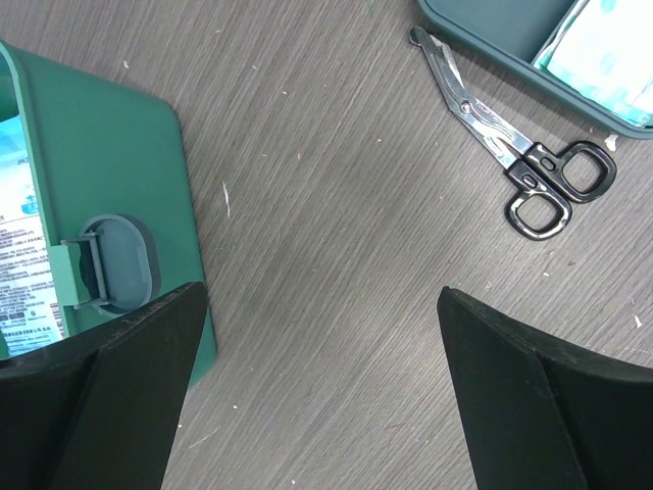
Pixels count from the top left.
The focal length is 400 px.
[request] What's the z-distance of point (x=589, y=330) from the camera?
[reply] 24.0cm
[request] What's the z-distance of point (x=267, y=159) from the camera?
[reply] 27.2cm
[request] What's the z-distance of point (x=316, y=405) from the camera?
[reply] 29.1cm
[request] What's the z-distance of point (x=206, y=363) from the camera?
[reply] 28.8cm
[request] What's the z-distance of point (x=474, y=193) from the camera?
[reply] 24.4cm
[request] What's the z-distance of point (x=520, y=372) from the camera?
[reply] 8.7cm
